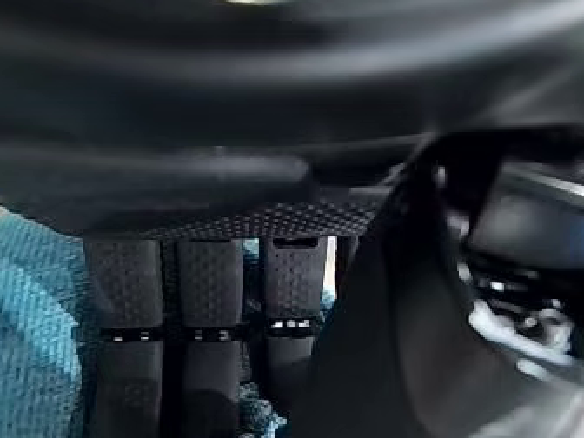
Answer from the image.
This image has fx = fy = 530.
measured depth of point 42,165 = 61 mm.
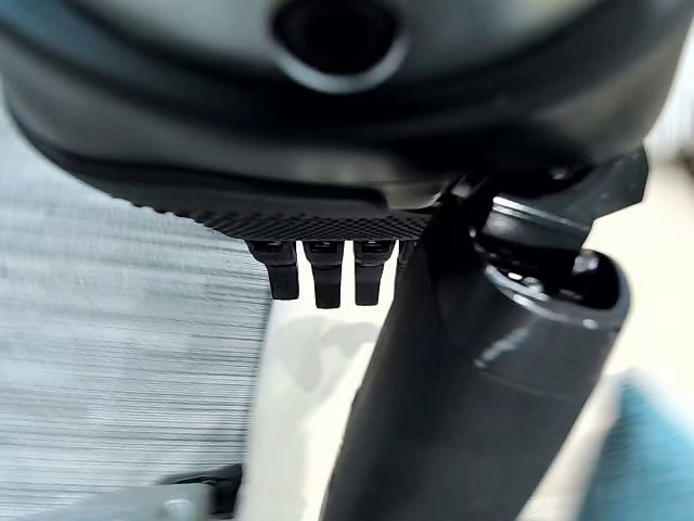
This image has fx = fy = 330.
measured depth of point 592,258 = 60 mm.
